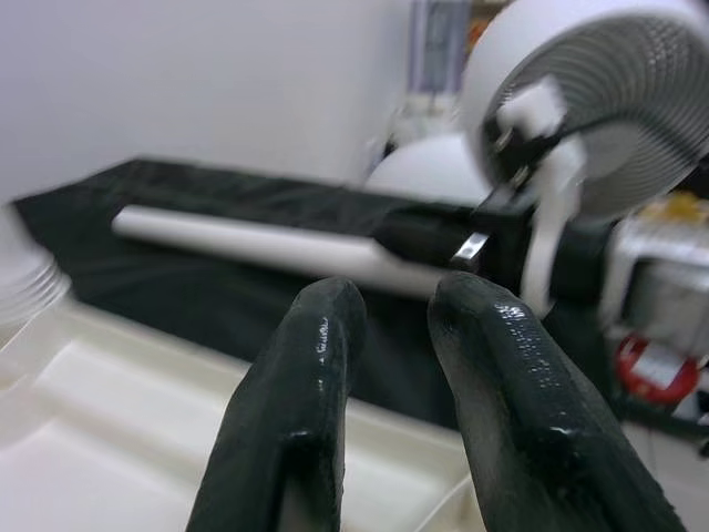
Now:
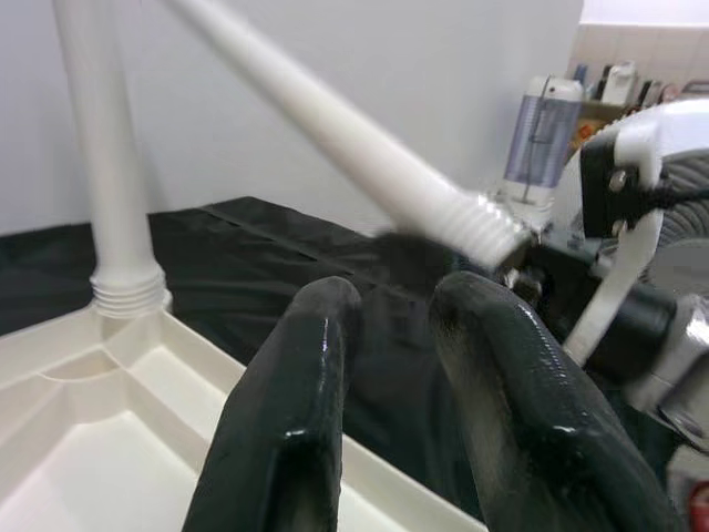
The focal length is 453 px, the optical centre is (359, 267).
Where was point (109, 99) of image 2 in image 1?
out of view
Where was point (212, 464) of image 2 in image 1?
on the gripper
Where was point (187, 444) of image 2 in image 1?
[123, 445]
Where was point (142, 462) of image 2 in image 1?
[74, 479]
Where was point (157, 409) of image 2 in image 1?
[78, 416]
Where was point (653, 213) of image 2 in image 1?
moved
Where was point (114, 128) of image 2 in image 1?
out of view
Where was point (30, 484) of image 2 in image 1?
out of view
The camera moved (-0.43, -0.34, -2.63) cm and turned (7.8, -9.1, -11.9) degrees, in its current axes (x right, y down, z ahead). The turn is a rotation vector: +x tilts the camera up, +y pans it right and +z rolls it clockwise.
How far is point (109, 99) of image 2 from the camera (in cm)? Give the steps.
In image 1: out of view, so can't triangulate
Depth by eye ≈ 27.3 cm
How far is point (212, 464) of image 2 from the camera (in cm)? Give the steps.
In image 1: it moves with the camera, so can't triangulate
Depth by eye ≈ 5.8 cm
